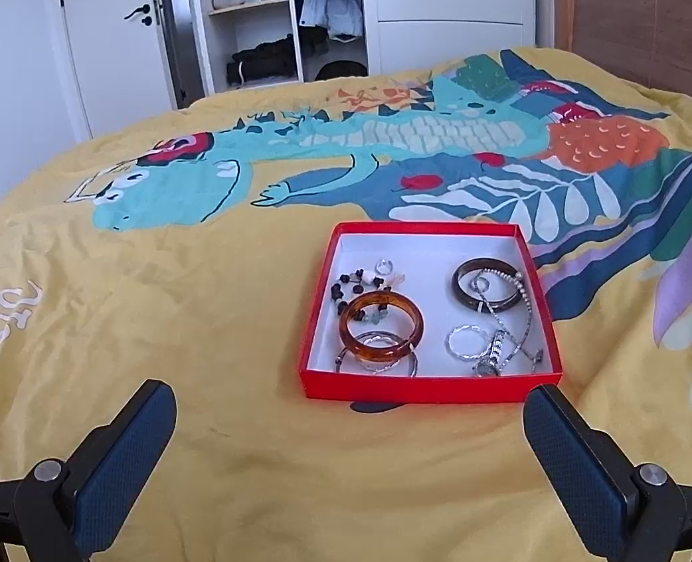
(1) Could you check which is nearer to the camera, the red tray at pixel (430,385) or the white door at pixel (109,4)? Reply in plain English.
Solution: The red tray at pixel (430,385) and the white door at pixel (109,4) differ in depth, and the closer of them is the red tray.
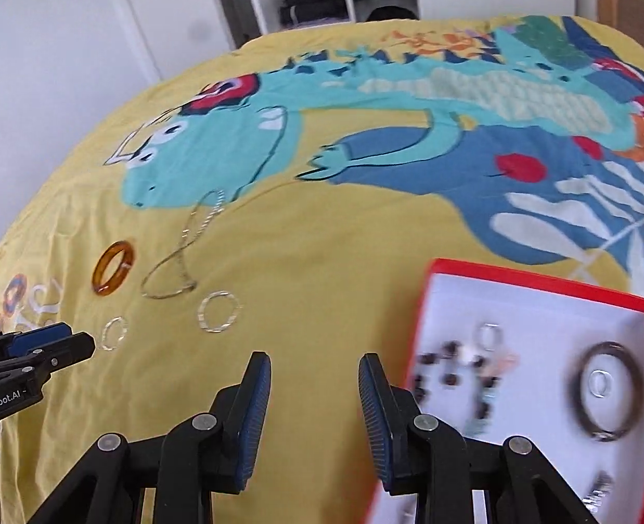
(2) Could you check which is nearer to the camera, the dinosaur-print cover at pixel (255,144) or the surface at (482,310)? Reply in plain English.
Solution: The dinosaur-print cover at pixel (255,144) and the surface at (482,310) differ in depth, and the closer of them is the surface at (482,310).
